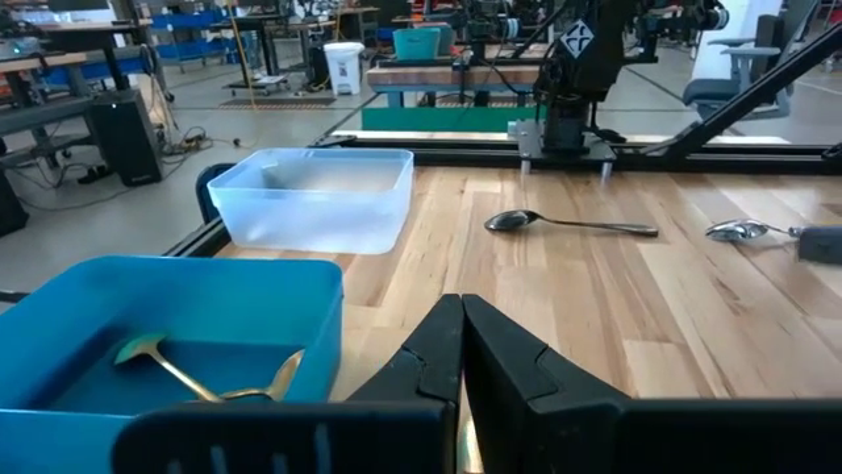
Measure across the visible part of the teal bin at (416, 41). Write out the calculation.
Real size ≈ 17.2 cm
Edges: (395, 44), (438, 44)
Size in pixels = 438 - 395 = 43 px
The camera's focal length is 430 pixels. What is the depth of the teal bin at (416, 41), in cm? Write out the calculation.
Distance = focal length × real size / size in pixels = 430 × 17.2 / 43 = 172.0 cm
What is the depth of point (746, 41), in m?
2.52
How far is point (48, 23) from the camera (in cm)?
312.7
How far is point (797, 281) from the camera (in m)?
0.35
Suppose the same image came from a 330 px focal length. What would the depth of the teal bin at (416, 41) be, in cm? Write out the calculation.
Distance = focal length × real size / size in pixels = 330 × 17.2 / 43 = 132.0 cm
